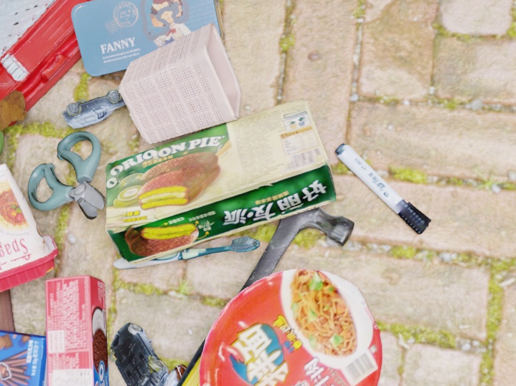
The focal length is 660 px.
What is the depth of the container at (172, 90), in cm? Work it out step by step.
Edges: (129, 114), (232, 67)
True span ~ 12.7 cm
Span in the image = sqrt((232 - 129)**2 + (114 - 67)**2) = 113 px
Depth = focal length * true span / span in the image = 660 * 12.7 / 113 = 74.2 cm
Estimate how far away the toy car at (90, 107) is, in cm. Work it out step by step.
Edges: (64, 119), (123, 101)
True span ~ 7.5 cm
Span in the image = sqrt((123 - 64)**2 + (119 - 101)**2) = 62 px
Depth = focal length * true span / span in the image = 660 * 7.5 / 62 = 79.8 cm
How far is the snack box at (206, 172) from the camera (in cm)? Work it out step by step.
Edges: (105, 218), (323, 147)
True span ~ 24.9 cm
Span in the image = sqrt((323 - 105)**2 + (218 - 147)**2) = 229 px
Depth = focal length * true span / span in the image = 660 * 24.9 / 229 = 71.8 cm
